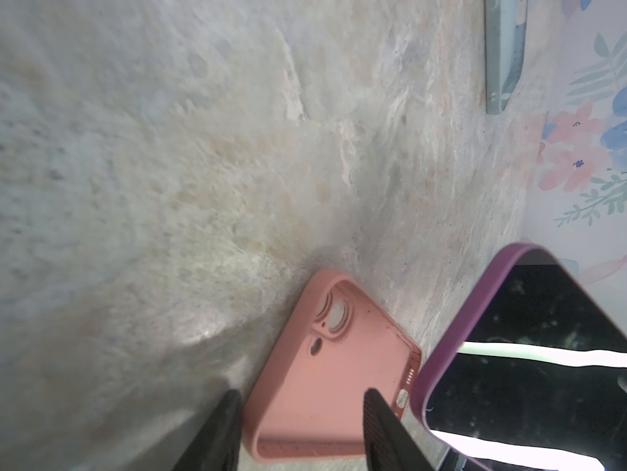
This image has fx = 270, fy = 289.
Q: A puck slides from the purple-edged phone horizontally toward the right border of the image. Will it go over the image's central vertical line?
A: No.
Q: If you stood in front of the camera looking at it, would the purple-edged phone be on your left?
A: Yes.
